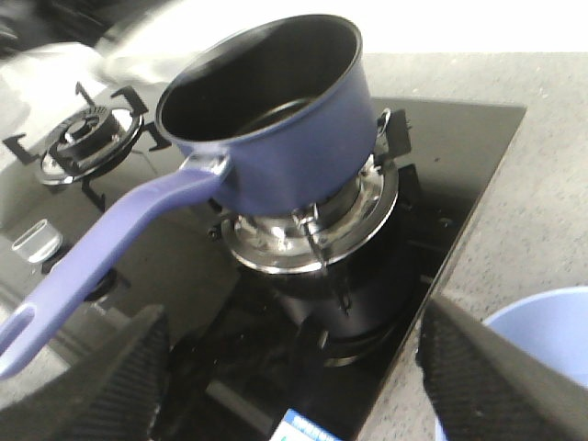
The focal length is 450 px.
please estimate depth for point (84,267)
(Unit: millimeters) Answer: 219 millimeters.
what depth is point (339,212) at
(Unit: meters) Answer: 0.393 meters.
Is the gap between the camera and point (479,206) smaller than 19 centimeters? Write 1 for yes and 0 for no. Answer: 0
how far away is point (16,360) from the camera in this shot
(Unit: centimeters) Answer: 19.3 centimeters.
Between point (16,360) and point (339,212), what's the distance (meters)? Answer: 0.261 meters.
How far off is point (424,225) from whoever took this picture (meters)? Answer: 0.379 meters.
